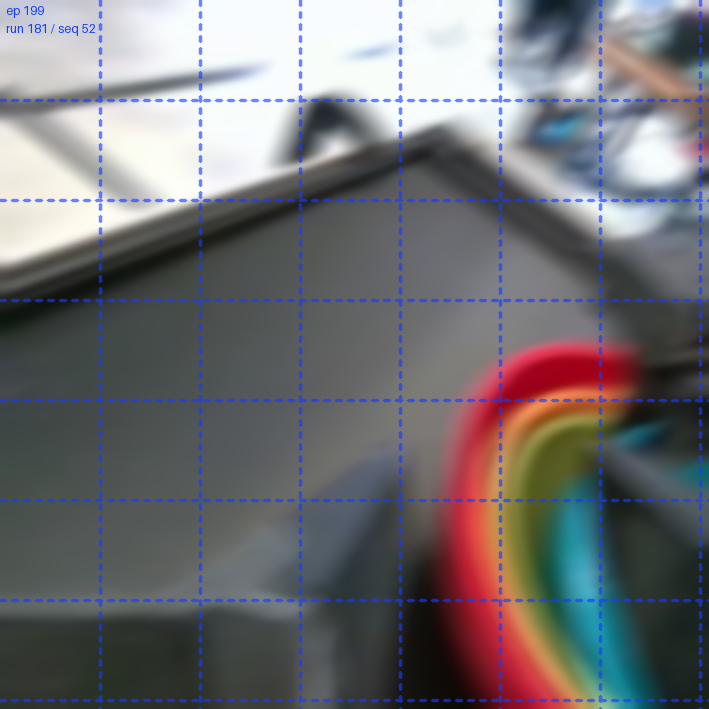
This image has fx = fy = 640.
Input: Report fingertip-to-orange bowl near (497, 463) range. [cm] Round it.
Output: 20 cm.
